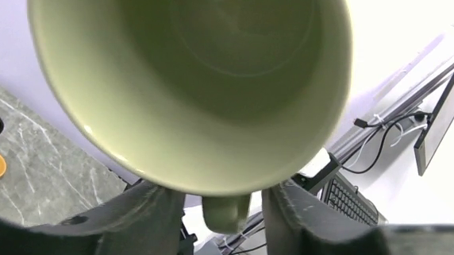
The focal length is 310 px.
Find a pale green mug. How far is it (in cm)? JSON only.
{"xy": [194, 53], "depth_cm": 14.9}
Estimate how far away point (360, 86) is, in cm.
81.5
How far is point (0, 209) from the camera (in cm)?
45.5
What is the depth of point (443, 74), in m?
0.724
